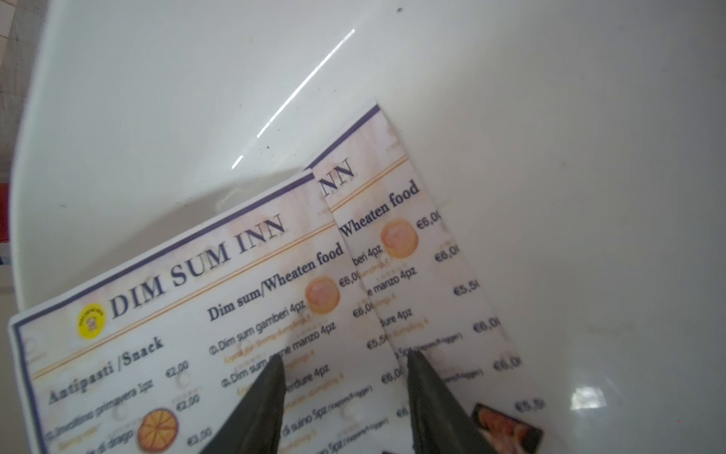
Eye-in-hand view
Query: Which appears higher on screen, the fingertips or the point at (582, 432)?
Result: The fingertips.
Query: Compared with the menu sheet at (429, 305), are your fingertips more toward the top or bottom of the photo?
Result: Bottom.
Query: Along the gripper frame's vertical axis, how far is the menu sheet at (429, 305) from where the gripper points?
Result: Up: 23 mm.
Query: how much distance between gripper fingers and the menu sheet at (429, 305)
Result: 37 mm.
